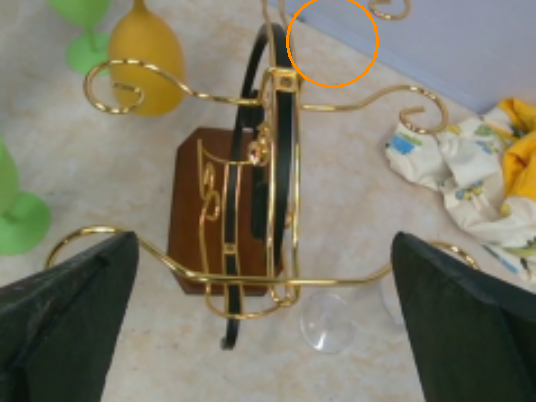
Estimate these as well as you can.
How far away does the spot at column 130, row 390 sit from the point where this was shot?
44.8 centimeters
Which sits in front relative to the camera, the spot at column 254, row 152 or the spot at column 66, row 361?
the spot at column 66, row 361
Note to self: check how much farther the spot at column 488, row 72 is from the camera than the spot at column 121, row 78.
21.8 centimeters
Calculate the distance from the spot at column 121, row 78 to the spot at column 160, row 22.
6.7 centimeters
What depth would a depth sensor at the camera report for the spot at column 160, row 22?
40.7 centimeters
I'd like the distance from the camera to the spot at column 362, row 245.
55.4 centimeters
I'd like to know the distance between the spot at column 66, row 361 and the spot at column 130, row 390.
39.4 centimeters
